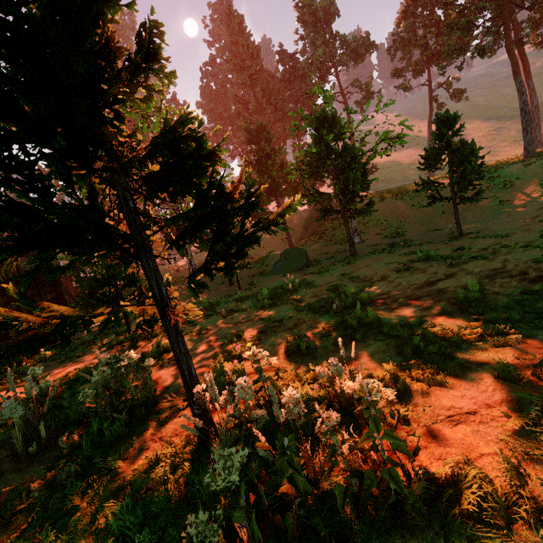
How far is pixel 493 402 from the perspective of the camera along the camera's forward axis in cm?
296

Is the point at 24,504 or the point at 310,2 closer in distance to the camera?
the point at 24,504

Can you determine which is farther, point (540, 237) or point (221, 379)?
point (540, 237)

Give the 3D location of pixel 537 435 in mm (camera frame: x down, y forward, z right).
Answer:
(1456, 2408, 2359)

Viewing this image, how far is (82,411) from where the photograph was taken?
514cm

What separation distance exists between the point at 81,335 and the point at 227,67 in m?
55.0

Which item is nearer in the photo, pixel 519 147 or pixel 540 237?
pixel 540 237

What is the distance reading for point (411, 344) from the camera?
4500 millimetres

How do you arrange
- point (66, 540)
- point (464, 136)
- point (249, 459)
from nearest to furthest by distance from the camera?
point (249, 459)
point (66, 540)
point (464, 136)

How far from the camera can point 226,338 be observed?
7.71 metres

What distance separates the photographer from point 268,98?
1645 inches

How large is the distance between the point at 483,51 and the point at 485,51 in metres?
0.58

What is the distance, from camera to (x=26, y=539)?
9.40 feet

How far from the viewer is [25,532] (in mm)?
2947

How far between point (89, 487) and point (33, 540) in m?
0.62

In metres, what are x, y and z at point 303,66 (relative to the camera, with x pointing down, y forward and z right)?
(-30.40, 40.28, 4.72)

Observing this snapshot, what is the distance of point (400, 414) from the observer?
3.18 m

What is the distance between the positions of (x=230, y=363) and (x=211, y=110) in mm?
54715

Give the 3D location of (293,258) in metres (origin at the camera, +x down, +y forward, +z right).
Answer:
(-0.88, 18.08, 1.44)

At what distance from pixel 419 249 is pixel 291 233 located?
2292cm

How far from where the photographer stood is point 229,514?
95.8 inches

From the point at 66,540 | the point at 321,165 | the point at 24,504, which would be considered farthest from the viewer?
the point at 321,165

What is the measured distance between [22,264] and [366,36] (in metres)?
44.3
